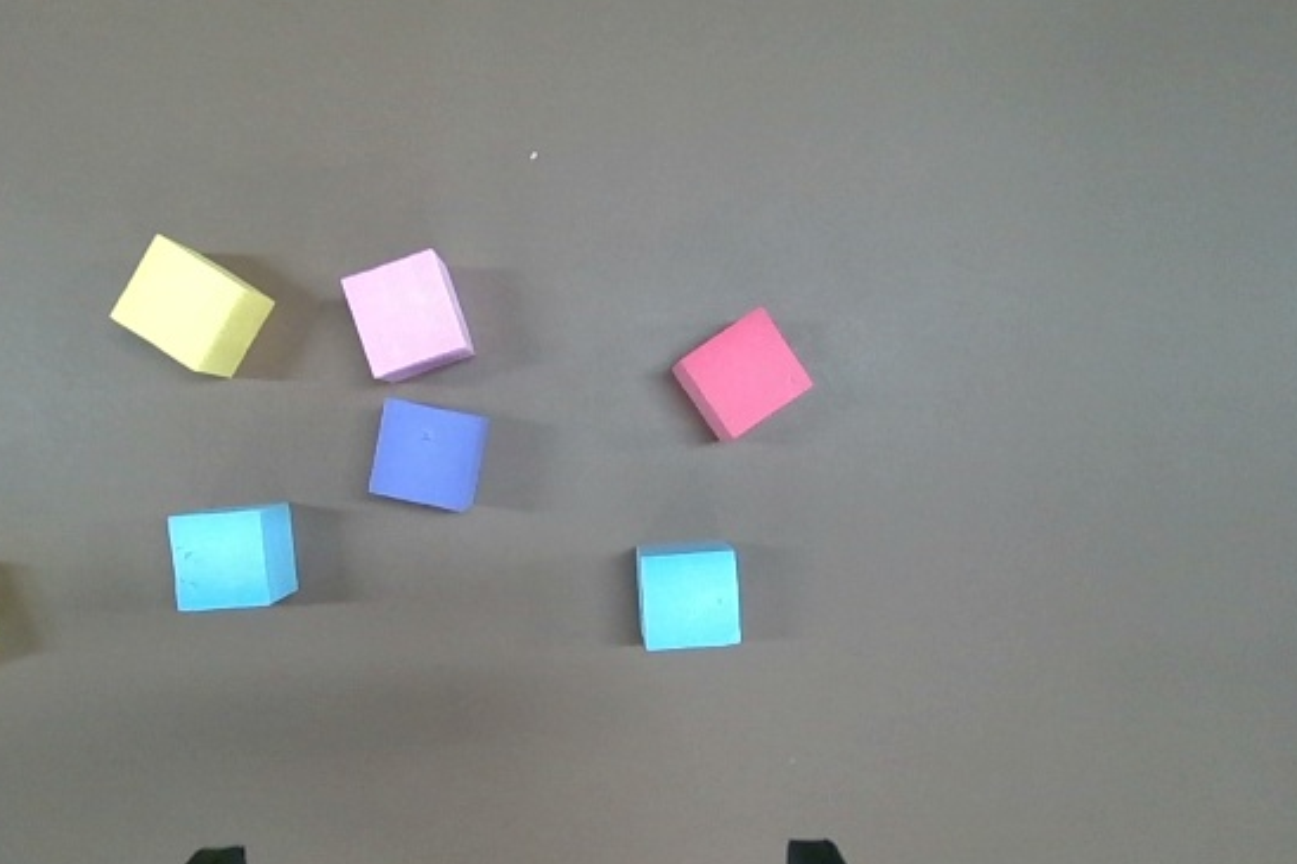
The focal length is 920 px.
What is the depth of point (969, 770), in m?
0.64
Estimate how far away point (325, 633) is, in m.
0.64
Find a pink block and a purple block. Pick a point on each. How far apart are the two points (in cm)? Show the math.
Pink block: at (408, 318), depth ~ 55.9 cm
Purple block: at (429, 455), depth ~ 56.6 cm
Offset across the image ~ 8.4 cm
Depth offset = 56.6 - 55.9 = 0.7 cm
Straight-line distance = sqrt(offset across the image**2 + depth offset**2) = sqrt(8.4**2 + 0.7**2) = 8.4 cm
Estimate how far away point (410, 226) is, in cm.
61.0
